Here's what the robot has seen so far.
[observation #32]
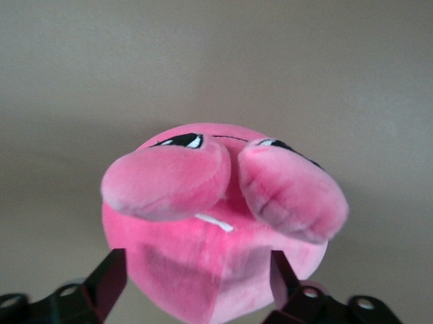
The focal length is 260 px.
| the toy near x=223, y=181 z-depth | 11 centimetres |
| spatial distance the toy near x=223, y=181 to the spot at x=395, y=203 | 26 centimetres |
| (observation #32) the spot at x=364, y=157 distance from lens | 27 centimetres |
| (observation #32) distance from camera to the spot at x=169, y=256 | 15 centimetres |
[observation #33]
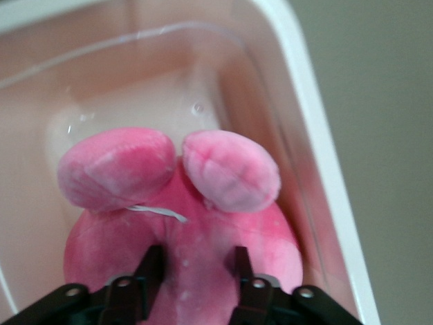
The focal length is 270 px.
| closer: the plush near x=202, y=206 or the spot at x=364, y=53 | the plush near x=202, y=206 |
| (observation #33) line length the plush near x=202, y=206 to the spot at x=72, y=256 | 9 centimetres |
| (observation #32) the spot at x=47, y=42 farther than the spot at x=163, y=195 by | 16 centimetres |
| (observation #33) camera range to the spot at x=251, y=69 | 20 centimetres |
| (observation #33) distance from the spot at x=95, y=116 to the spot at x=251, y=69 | 17 centimetres |
